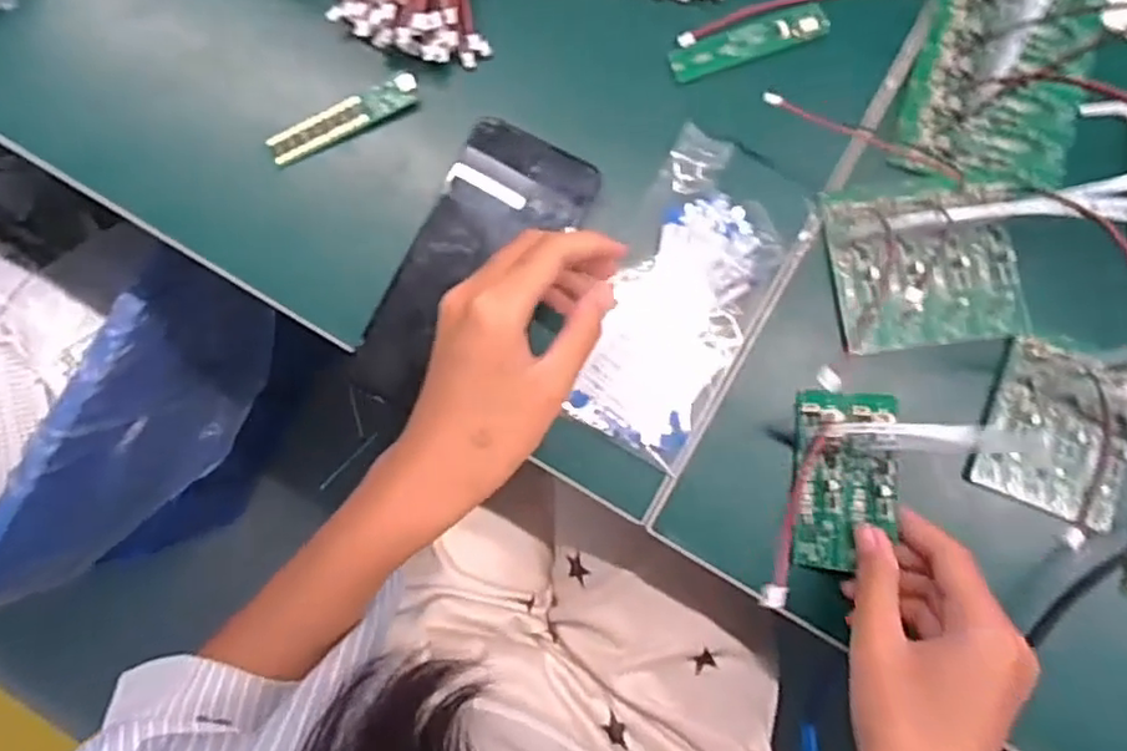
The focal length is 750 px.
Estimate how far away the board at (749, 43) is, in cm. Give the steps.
Opposite edges: (669, 67), (826, 15)
Physical size: about 8.8 cm
Size in the image = sqrt((826 - 669)^2 + (67 - 15)^2) = 165 px
Depth = focal length * physical size / size in the image = 750 * 8.8 / 165 = 40.0 cm
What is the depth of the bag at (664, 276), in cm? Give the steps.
Opposite edges: (733, 148), (600, 434)
Physical size: about 15.6 cm
Size in the image = sqrt((733 - 600)^2 + (434 - 148)^2) = 315 px
Depth = focal length * physical size / size in the image = 750 * 15.6 / 315 = 37.1 cm
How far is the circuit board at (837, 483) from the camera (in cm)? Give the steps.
Opposite edges: (848, 395), (843, 577)
Physical size: about 8.6 cm
Size in the image = sqrt((848 - 843)^2 + (577 - 395)^2) = 182 px
Depth = focal length * physical size / size in the image = 750 * 8.6 / 182 = 35.4 cm
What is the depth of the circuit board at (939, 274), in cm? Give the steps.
Opposite edges: (830, 274), (1020, 274)
Physical size: about 9.5 cm
Size in the image = 1020 - 830 = 190 px
Depth = focal length * physical size / size in the image = 750 * 9.5 / 190 = 37.5 cm
